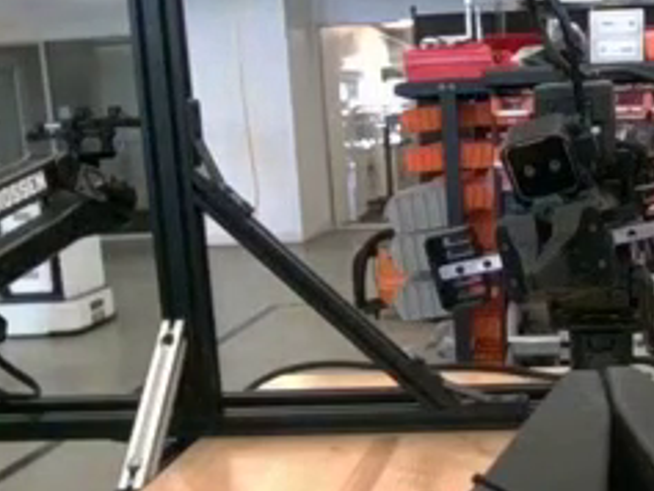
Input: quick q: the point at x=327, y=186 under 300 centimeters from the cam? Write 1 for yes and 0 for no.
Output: 0
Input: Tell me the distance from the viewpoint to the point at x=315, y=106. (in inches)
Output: 201.9 inches
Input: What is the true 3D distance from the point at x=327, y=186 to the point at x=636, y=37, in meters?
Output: 3.044 meters
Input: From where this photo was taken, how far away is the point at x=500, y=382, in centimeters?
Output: 82.1 centimeters
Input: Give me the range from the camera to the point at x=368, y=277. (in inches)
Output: 159.4 inches
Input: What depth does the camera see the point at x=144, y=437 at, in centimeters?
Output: 75.9 centimeters
